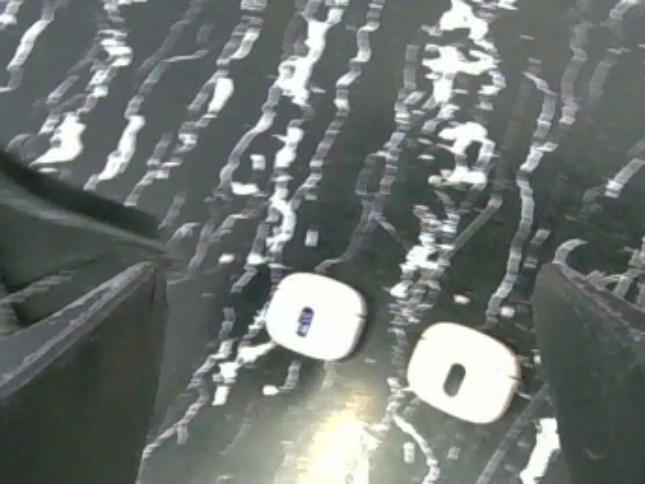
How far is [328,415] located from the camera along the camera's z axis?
1.415ft

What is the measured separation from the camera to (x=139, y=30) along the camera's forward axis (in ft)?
1.844

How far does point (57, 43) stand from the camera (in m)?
0.589

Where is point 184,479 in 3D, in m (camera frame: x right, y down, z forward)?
(-0.082, 0.141, 0.452)

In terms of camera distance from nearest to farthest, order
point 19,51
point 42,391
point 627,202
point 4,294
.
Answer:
point 42,391 → point 4,294 → point 627,202 → point 19,51

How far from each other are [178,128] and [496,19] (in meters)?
0.233

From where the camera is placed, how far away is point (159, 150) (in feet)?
1.722

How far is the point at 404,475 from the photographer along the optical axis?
407 millimetres

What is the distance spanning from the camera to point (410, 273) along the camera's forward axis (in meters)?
0.436

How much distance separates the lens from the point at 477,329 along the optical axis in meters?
0.414

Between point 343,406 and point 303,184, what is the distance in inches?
5.60

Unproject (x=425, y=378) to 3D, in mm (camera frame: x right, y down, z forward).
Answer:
(55, 72, 396)

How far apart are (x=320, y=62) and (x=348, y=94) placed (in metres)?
0.034

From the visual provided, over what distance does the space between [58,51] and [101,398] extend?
1.757 ft

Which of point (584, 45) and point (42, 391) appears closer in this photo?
point (42, 391)

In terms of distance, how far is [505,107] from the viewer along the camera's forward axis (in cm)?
44.2

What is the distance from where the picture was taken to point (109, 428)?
11.7cm

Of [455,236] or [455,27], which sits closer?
[455,236]

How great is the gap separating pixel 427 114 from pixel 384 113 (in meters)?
0.029

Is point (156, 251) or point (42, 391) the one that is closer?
point (42, 391)

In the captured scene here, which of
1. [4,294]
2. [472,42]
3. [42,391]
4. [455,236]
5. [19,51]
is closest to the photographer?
[42,391]

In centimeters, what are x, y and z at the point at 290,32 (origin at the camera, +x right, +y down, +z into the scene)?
(-2.2, -14.9, 51.3)

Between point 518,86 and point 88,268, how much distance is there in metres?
0.274
